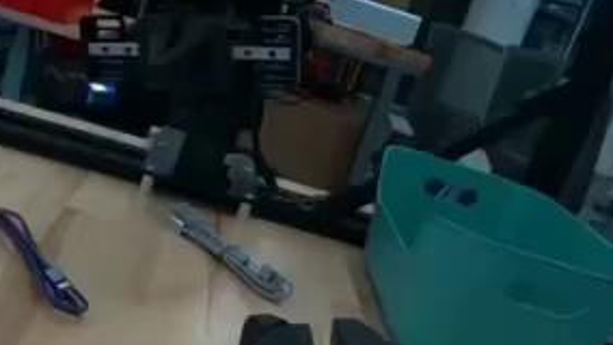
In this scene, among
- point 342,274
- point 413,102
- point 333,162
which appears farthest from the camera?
point 413,102

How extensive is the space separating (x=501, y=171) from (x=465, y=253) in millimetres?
301

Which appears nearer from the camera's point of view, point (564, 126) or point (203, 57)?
point (203, 57)

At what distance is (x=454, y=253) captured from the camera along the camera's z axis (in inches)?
20.16

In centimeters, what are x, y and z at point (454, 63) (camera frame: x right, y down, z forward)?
(60.7, -44.4, 298.1)

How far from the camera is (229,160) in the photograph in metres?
0.757

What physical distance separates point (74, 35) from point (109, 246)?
1584 millimetres

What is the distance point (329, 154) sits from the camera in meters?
2.497

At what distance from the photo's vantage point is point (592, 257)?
0.616 metres

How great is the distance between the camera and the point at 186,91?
55.5 centimetres

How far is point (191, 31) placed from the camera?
558mm

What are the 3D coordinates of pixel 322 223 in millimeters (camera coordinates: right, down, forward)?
(17, 58, 788)

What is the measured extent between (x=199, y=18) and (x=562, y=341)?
37.7cm

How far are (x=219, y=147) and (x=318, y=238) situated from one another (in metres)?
0.148

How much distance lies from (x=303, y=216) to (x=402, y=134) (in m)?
2.139

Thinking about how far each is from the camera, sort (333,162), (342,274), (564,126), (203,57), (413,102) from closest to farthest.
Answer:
1. (203,57)
2. (342,274)
3. (564,126)
4. (333,162)
5. (413,102)

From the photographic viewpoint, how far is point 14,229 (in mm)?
523

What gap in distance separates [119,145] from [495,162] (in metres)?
0.426

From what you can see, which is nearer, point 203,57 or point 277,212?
point 203,57

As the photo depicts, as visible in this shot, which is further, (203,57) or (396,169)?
(396,169)

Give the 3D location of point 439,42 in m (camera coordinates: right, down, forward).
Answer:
(0.545, -0.534, 2.989)

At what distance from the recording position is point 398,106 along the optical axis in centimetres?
288.1

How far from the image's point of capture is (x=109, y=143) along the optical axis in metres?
0.795
